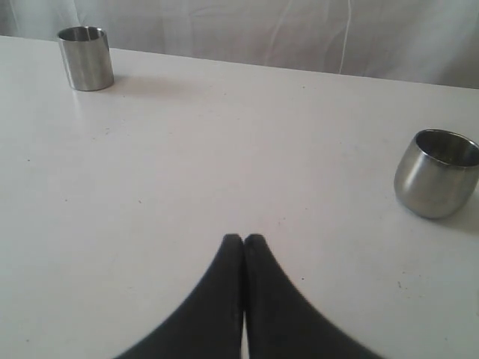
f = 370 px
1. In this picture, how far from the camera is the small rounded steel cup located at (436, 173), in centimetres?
The camera is separated from the small rounded steel cup located at (436, 173) by 35.7 cm.
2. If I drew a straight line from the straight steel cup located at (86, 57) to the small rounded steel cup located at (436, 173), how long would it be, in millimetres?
The actual distance between the straight steel cup located at (86, 57) and the small rounded steel cup located at (436, 173) is close to 502 mm.
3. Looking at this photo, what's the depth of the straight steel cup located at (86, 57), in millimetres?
The straight steel cup located at (86, 57) is at a depth of 567 mm.
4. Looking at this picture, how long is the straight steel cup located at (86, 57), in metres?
The overall length of the straight steel cup located at (86, 57) works out to 0.109 m.
